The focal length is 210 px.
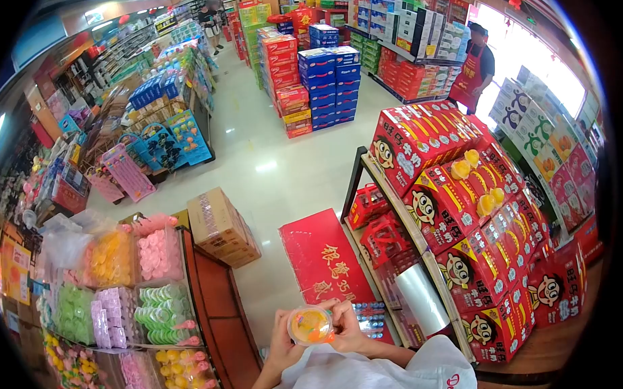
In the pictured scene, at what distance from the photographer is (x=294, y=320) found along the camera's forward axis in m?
0.285

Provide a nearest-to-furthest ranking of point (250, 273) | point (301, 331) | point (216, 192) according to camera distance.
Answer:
point (301, 331)
point (216, 192)
point (250, 273)

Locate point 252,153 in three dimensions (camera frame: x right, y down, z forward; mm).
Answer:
(-580, -415, 1989)

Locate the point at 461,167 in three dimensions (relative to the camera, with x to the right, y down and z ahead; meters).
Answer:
(0.526, -0.093, 0.583)

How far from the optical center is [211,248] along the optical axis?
1064mm

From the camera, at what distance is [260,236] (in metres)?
1.650

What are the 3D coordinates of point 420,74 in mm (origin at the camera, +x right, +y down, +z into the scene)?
(1421, -1518, 2057)

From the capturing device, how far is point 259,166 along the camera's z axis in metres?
1.885

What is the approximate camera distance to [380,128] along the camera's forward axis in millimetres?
780

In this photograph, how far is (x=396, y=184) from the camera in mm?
820

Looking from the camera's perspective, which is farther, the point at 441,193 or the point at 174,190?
the point at 174,190

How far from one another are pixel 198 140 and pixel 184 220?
98.8cm

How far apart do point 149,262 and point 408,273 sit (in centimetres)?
111.1

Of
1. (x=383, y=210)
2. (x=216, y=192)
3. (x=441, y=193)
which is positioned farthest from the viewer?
(x=383, y=210)

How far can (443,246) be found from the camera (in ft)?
2.094

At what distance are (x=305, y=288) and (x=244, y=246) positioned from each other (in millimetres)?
546

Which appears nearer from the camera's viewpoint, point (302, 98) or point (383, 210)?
point (383, 210)

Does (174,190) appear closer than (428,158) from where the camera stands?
No

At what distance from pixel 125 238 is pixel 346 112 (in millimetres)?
2238

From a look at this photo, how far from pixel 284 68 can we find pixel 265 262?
1.715m

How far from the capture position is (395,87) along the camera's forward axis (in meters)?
2.529

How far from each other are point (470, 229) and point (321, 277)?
3.735 ft

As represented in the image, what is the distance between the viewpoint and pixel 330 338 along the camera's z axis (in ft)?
0.888
